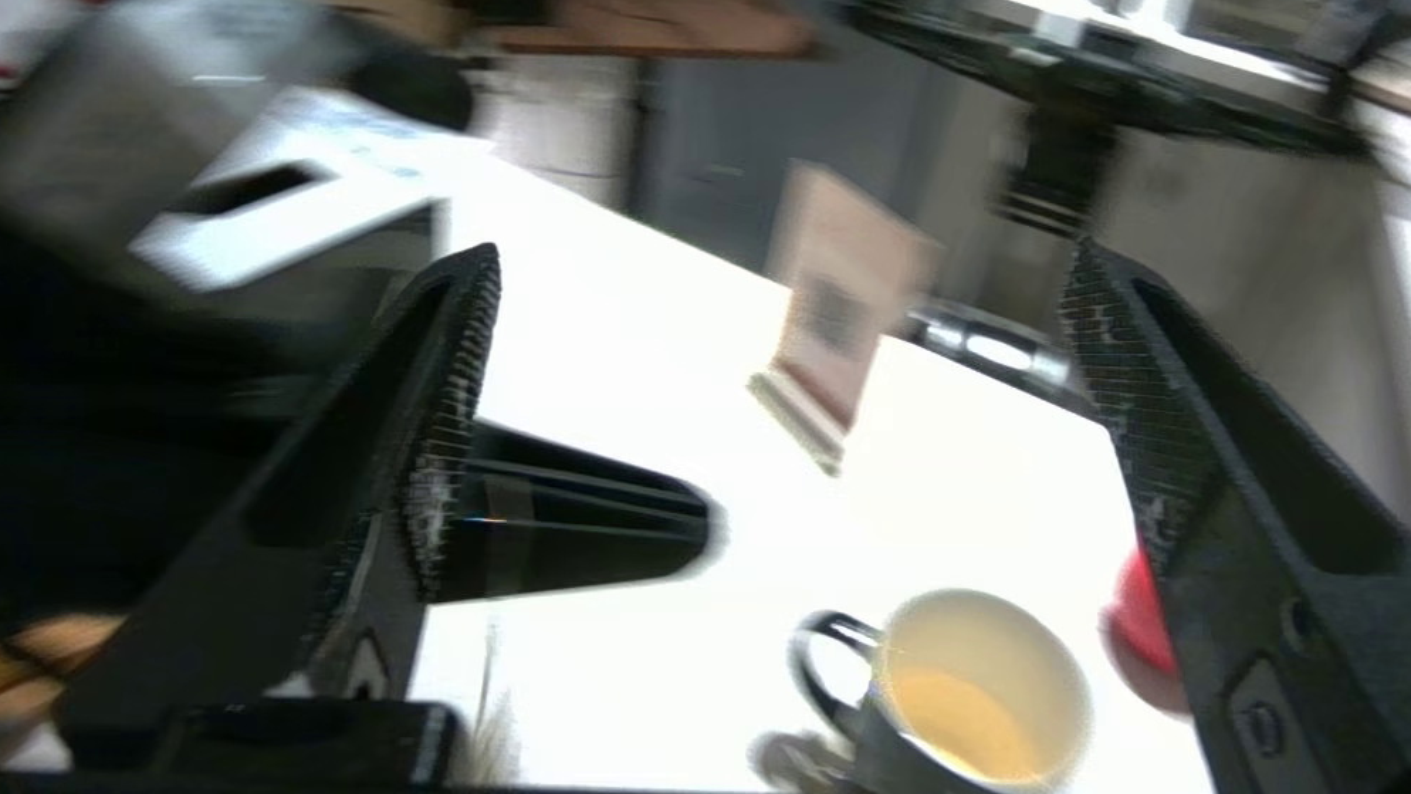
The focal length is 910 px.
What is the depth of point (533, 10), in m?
1.278
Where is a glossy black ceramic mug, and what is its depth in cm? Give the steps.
Pixel: (967, 726)
Opposite edges: (815, 705), (1086, 686)
Span in pixels = sqrt((1086 - 815)^2 + (705 - 686)^2) = 272 px
True span: about 11.4 cm
Distance from the camera = focal length * true span / span in pixels = 910 * 11.4 / 272 = 38.1 cm
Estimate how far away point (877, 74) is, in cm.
169.3
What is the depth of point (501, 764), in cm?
38.6
